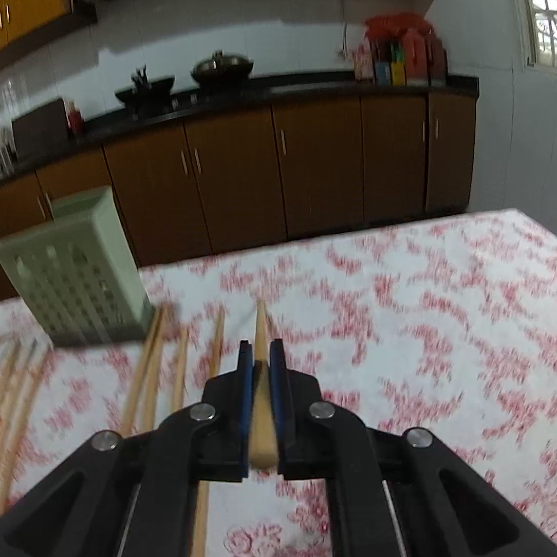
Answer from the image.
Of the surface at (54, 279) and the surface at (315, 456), the surface at (315, 456) is higher.
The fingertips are 10.6 cm off the tabletop.
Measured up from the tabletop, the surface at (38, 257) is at 11.6 cm.
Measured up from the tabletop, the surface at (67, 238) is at 12.7 cm.
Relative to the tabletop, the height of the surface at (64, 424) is 0.0 cm.
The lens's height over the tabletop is 20.9 cm.
